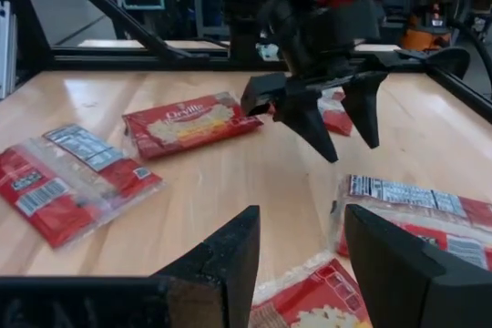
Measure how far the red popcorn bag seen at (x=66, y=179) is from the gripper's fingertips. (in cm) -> 26.5
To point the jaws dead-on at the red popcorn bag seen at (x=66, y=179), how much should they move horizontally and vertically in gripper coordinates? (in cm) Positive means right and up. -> -20.6, -5.3
